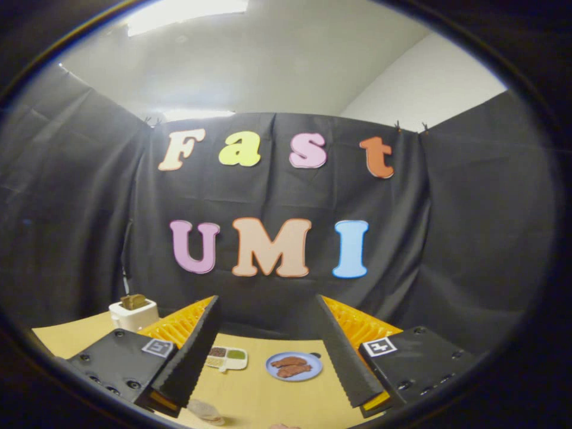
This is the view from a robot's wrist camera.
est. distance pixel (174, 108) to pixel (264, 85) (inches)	54
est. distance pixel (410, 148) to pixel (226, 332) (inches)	64
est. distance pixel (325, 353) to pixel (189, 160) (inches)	52
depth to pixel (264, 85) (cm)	194
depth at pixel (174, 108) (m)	2.10
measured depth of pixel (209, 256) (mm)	917
